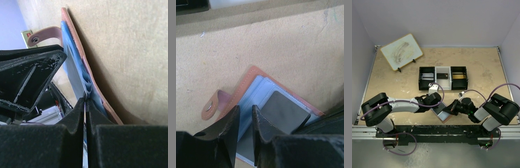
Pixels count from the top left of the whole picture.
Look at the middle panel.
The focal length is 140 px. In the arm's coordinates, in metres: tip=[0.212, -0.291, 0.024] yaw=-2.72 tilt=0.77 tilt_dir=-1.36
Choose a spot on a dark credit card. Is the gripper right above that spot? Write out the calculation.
Dark credit card: at (284, 112)
Going straight down, the gripper lands at: (245, 107)
Gap right in the image ≈ 0.047 m
Gap up in the image ≈ -0.008 m
Image right, in the arm's axes = (cos(yaw), sin(yaw)) = (cos(-2.72), sin(-2.72)) = (-0.912, -0.409)
Image up, in the arm's axes = (-sin(yaw), cos(yaw)) = (0.409, -0.912)
Move = gap right × image right + gap up × image up = 0.047 × (-0.912, -0.409) + (-0.008) × (0.409, -0.912) = (-0.046, -0.012) m
Goal = tip + move = (0.212, -0.291) + (-0.046, -0.012) = (0.166, -0.303) m
Length of the move = √((-0.046)² + (-0.012)²) = 0.048 m
Lined up (within 0.02 m)? 0.048 ≥ 0.02, so no
